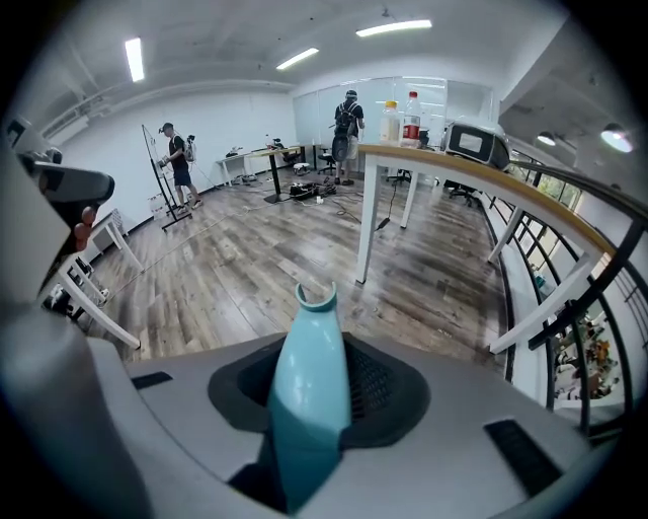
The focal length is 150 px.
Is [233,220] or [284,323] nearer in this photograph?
[284,323]

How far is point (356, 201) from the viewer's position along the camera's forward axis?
2.07m

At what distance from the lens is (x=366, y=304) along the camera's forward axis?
85.7 centimetres

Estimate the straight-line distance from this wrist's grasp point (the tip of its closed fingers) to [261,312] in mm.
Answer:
868

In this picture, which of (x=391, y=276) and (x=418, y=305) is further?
(x=391, y=276)

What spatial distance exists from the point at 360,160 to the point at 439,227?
3110 mm

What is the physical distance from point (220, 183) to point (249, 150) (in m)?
1.31

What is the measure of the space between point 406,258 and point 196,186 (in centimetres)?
493.7

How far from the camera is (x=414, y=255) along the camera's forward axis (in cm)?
114.5

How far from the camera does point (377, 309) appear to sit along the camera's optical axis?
2.715 ft

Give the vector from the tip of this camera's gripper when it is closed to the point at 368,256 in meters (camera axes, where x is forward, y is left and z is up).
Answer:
(0.729, -0.255, 0.059)

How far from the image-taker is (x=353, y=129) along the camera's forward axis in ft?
6.91

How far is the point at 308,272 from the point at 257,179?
3829 millimetres

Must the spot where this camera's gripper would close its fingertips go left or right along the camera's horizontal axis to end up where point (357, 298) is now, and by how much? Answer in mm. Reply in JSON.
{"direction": "right", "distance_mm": 214}

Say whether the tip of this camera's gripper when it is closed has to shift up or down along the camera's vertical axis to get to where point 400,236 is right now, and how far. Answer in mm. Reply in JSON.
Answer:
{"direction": "up", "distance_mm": 256}

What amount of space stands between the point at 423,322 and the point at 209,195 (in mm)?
4727

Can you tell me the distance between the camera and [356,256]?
3.844 ft

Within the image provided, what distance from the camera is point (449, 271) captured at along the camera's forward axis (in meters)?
0.99

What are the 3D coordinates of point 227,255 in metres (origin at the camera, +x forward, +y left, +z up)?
(1.281, 0.886, 0.020)

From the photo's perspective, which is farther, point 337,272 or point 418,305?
point 337,272

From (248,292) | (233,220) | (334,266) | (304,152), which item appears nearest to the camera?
(248,292)

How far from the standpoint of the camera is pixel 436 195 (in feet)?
7.72

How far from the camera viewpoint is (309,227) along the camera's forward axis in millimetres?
1556

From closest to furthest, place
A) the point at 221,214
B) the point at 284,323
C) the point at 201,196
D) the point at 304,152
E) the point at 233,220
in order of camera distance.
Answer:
the point at 284,323, the point at 233,220, the point at 221,214, the point at 201,196, the point at 304,152

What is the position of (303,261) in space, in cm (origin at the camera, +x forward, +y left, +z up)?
(117.2, 15.6, -2.3)

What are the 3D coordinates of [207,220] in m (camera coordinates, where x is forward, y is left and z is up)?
(1.994, 1.786, 0.577)

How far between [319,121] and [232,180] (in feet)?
10.10
